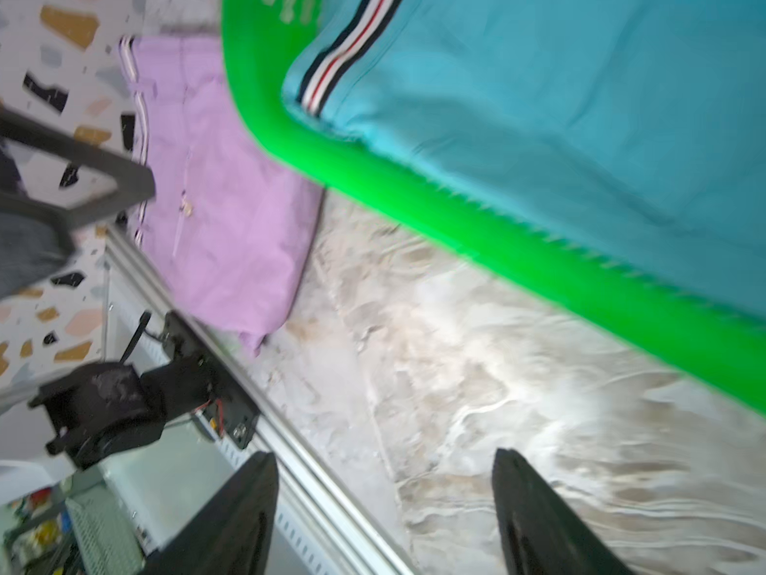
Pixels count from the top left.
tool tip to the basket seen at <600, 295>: 8.7 centimetres
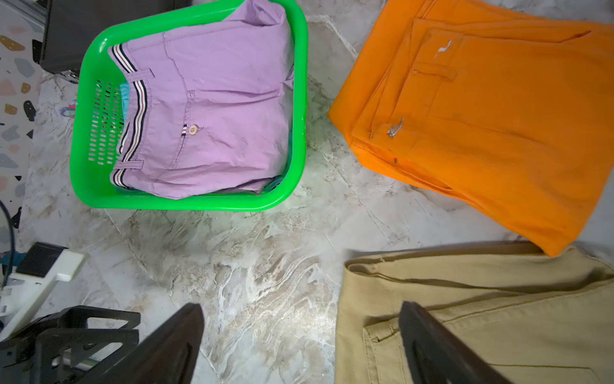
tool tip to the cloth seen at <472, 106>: 31.4 centimetres
